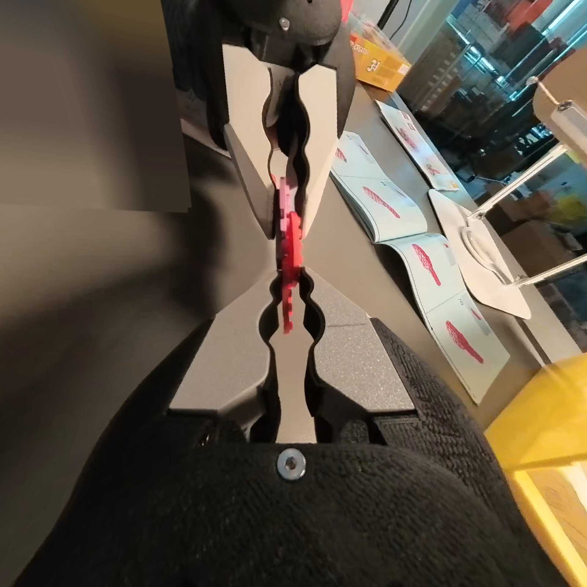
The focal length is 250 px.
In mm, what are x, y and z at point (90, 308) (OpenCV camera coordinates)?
(-104, 8, 126)

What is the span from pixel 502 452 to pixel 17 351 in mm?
284

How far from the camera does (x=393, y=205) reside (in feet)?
1.045

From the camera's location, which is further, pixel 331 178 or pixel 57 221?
pixel 331 178

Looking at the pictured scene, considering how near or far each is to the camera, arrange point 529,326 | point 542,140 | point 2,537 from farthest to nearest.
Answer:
point 542,140 > point 529,326 > point 2,537

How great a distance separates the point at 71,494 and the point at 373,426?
0.121 meters

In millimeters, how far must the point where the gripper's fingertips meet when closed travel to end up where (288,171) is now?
88

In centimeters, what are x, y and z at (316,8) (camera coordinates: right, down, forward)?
(1.3, -16.3, 14.0)

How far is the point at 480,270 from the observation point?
37.4 centimetres

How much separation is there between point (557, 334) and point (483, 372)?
28.3 centimetres

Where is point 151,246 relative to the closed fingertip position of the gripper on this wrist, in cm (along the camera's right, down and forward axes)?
(-9.0, -1.6, 0.3)

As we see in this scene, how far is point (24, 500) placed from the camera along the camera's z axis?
90 mm

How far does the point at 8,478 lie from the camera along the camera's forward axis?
3.57 inches

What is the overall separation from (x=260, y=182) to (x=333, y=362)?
10.7cm

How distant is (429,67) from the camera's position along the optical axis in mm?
2908

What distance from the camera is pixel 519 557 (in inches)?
1.61

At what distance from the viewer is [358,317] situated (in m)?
0.097

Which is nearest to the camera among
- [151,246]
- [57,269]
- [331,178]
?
[57,269]

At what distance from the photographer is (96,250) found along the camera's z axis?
0.460ft

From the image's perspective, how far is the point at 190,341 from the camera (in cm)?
8.6

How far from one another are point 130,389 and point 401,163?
0.499 metres

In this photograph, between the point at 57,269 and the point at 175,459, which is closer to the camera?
the point at 175,459

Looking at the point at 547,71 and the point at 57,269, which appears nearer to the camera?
the point at 57,269

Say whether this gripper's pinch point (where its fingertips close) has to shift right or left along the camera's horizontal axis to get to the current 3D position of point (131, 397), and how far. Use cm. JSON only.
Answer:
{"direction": "left", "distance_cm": 4.4}

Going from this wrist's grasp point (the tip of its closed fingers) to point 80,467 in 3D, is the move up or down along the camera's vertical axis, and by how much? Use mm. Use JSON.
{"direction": "down", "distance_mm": 85}

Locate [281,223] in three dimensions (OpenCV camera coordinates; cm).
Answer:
(-0.7, -3.9, 13.7)

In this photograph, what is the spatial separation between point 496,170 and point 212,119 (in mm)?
4753
